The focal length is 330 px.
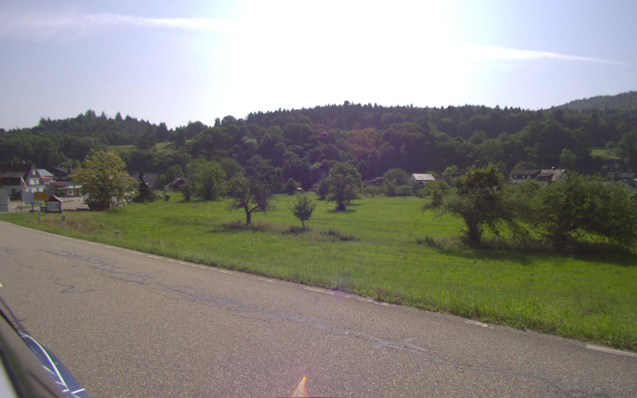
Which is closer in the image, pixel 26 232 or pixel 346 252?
pixel 26 232

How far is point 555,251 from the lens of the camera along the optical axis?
3014 centimetres

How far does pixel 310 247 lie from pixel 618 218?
1075 inches

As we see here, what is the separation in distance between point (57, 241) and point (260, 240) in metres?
21.1

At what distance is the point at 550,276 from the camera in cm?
2051

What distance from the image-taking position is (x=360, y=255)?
2845 cm

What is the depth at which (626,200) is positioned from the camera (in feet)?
95.4

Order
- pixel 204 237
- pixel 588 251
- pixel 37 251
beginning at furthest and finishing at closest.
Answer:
pixel 204 237, pixel 588 251, pixel 37 251

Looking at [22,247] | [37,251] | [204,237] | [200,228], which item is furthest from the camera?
[200,228]

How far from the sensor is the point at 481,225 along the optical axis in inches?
1146

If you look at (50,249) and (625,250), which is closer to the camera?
(50,249)

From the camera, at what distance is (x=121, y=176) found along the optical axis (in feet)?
194

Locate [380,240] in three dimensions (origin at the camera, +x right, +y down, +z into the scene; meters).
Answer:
(7.28, 4.49, 35.86)

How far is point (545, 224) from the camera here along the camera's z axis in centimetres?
3043

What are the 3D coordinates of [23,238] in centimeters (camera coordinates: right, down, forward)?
(-1497, 203, 1708)

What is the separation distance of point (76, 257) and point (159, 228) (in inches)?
1395

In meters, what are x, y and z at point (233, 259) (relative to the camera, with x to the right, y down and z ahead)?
(-6.17, 4.62, 25.34)

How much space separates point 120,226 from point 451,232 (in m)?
43.0

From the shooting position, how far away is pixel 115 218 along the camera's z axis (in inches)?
2047

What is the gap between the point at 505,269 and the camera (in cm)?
2295

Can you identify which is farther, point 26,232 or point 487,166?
point 487,166

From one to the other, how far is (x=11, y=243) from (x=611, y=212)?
1691 inches

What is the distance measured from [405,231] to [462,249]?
38.5ft
